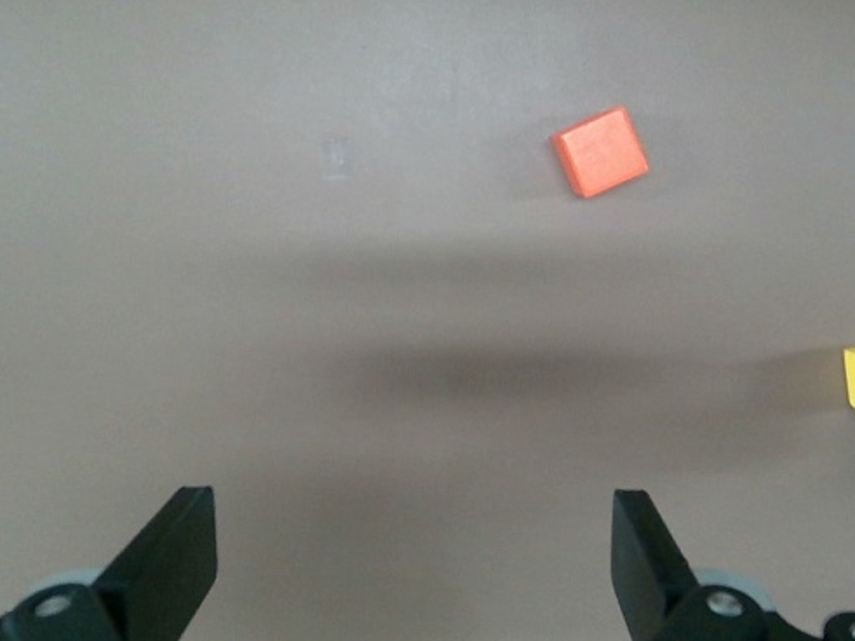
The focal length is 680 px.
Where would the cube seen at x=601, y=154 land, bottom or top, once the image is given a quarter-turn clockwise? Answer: bottom
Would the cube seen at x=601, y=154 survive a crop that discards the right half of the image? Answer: no
